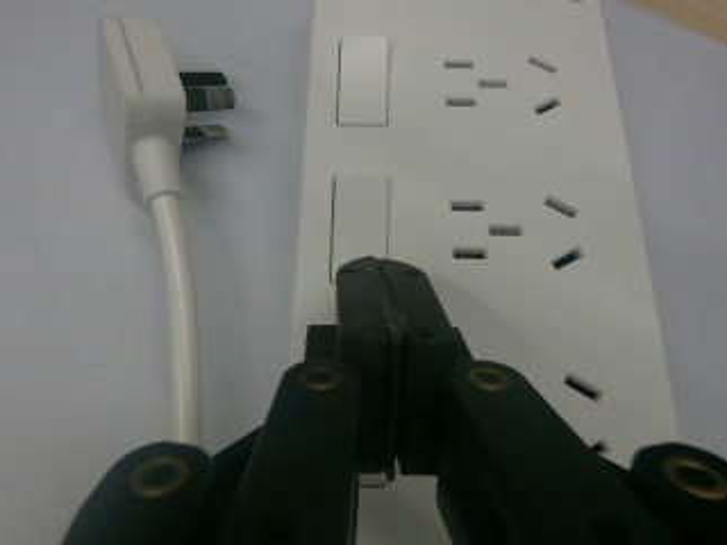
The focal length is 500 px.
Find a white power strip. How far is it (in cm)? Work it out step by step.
Position in the image: (469, 185)
Edge pixels: (301, 231), (639, 231)
Size in pixels = 639 - 301 = 338 px
True size: about 8.2 cm
Distance = focal length * true size / size in pixels = 500 * 8.2 / 338 = 12.1 cm
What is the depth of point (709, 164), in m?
0.151
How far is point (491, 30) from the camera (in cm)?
14.1
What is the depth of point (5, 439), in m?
0.130
